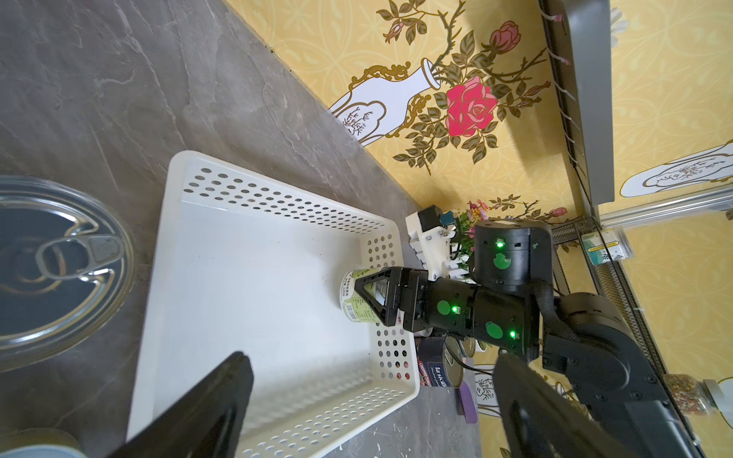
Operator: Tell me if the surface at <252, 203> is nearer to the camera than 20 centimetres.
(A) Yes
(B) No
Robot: B
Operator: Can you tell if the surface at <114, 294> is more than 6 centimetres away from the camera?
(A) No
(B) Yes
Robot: B
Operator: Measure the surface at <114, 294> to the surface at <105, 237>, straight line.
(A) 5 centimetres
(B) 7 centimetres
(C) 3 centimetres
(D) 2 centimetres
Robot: C
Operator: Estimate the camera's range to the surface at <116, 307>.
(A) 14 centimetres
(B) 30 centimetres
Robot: A
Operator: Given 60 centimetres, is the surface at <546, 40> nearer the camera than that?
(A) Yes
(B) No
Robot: A
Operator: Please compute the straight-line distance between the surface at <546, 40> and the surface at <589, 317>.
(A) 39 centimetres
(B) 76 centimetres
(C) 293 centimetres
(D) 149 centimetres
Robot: A
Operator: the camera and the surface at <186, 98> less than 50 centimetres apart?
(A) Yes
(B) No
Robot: A
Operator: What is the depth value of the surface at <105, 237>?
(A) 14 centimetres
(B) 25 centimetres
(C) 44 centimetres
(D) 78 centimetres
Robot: A
